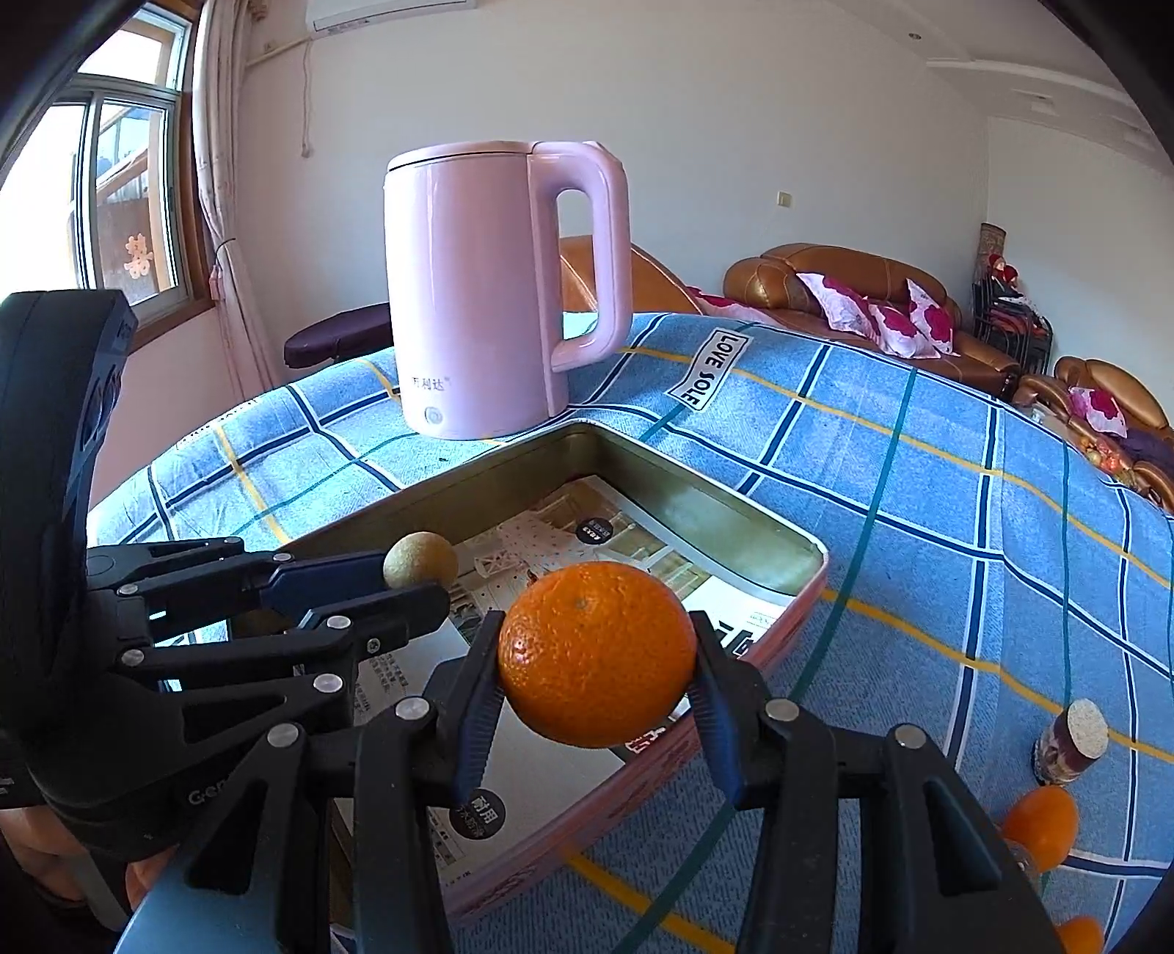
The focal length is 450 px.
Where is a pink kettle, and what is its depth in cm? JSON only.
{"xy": [477, 293], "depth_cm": 26.8}
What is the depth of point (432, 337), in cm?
28.2
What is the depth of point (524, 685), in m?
0.09
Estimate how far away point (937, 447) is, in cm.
24.8
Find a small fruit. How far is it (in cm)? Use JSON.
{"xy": [421, 560], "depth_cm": 15.1}
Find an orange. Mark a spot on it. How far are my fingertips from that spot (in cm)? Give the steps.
Where the fingertips would meet: at (595, 629), depth: about 12.9 cm
Orange: at (596, 653), depth: about 8.6 cm
Forward = object depth - fingertip depth = 8.6 - 12.9 = -4.3 cm
Right of the fingertips: about 0.0 cm
Down from the fingertips: about -0.7 cm
Distance = sqrt(forward^2 + right^2 + down^2) = sqrt((-4.3)^2 + 0.0^2 + (-0.7)^2) = 4.4 cm
